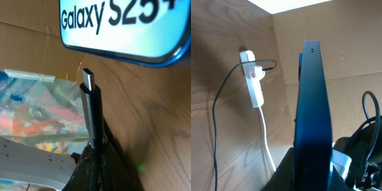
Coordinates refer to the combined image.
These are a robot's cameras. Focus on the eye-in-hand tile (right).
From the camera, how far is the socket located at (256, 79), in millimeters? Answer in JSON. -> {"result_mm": 646}
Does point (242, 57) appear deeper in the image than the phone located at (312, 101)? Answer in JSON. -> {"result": true}
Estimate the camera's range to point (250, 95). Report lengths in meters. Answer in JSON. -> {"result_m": 0.648}
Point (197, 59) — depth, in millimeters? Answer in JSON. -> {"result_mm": 434}
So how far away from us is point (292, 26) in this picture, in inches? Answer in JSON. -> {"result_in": 37.8}
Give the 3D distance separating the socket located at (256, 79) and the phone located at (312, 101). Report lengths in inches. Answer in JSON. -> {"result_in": 23.2}
